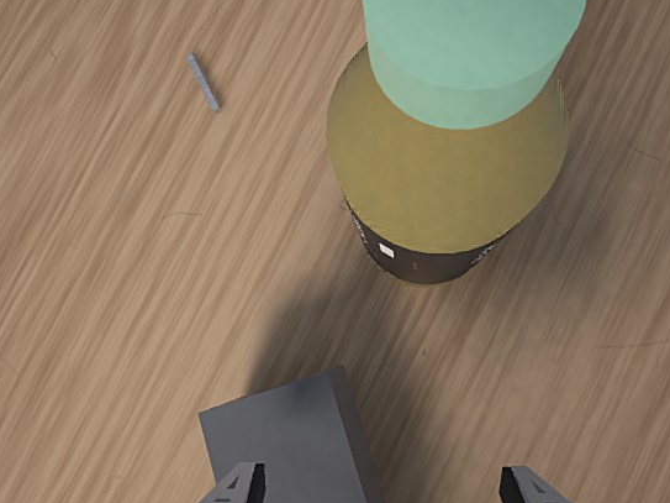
Judging from the image, how far is the bottle seen at (454,82) from the block seen at (306,473)?
[a] 23.2cm
[b] 13.4cm
[c] 69.1cm
[d] 40.0cm
[b]
Guess how far the block seen at (306,473) is from the lens.
[a] 16.1cm
[b] 34.3cm
[a]
Which has the larger distance to the camera, point (367,391) or the bottle seen at (454,82)?
[a] point (367,391)
[b] the bottle seen at (454,82)
[a]
Give me the depth of point (53,45).
[a] 262.5cm
[b] 120.8cm
[c] 25.6cm
[d] 55.6cm
[c]
Estimate the camera's range to point (260,64).
[a] 11.1cm
[b] 51.9cm
[c] 24.0cm
[c]
